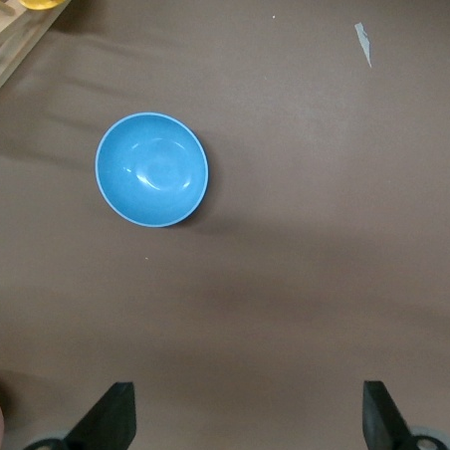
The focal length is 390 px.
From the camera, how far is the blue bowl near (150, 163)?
about 49.4 cm
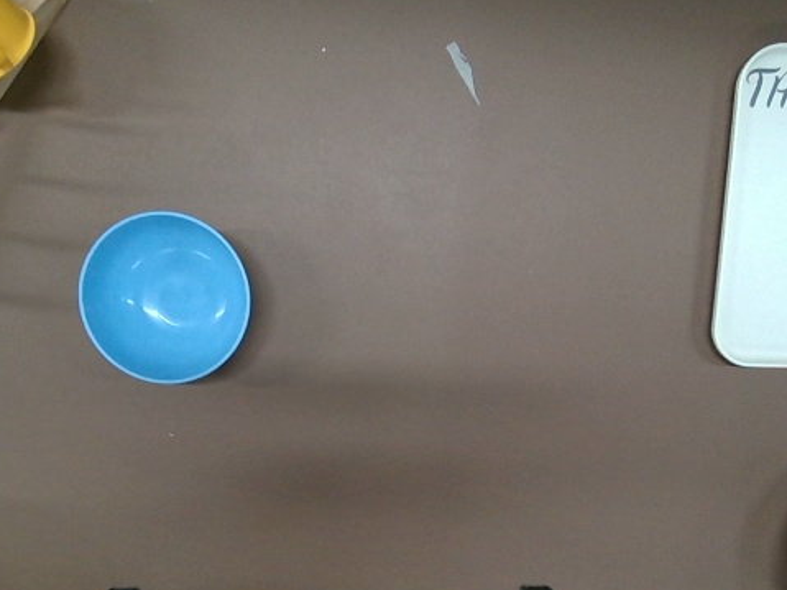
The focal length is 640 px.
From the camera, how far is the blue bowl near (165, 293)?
about 53.5 cm
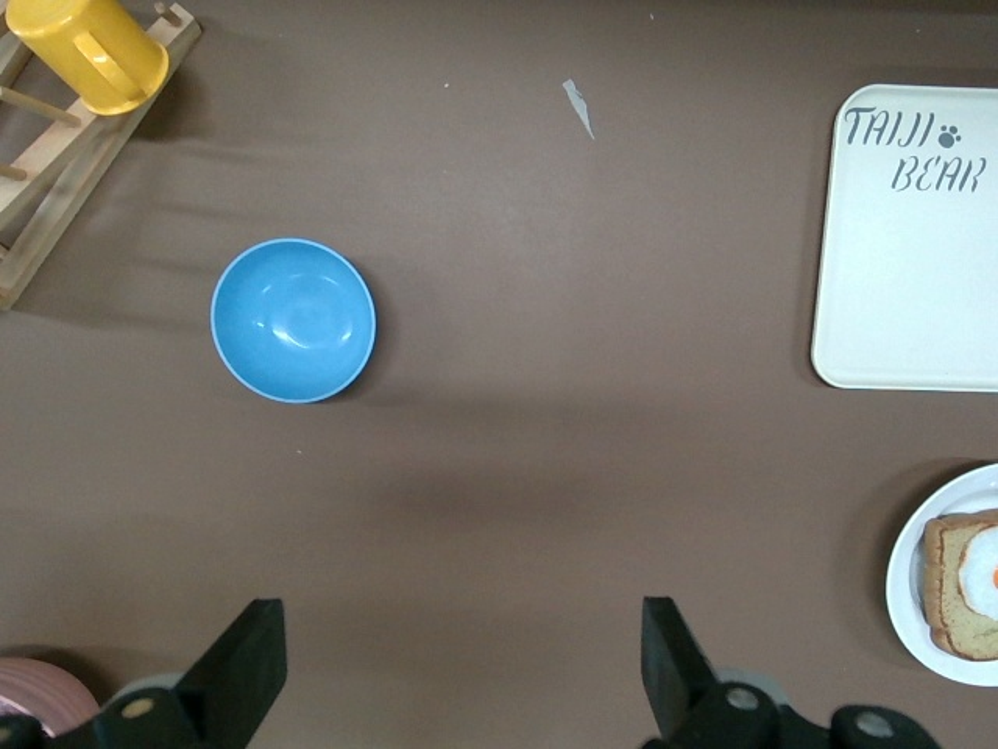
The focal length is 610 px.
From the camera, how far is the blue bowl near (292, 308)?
about 52.9 cm
